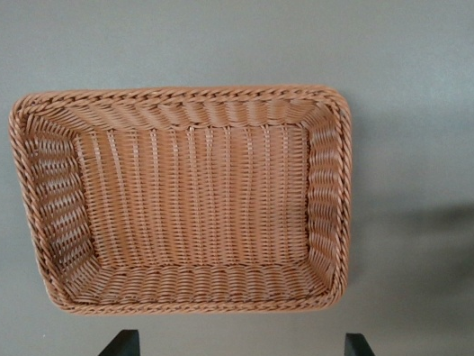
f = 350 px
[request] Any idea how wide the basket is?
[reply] 24.3cm
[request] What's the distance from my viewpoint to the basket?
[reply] 38.3cm
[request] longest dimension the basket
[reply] 34.4cm
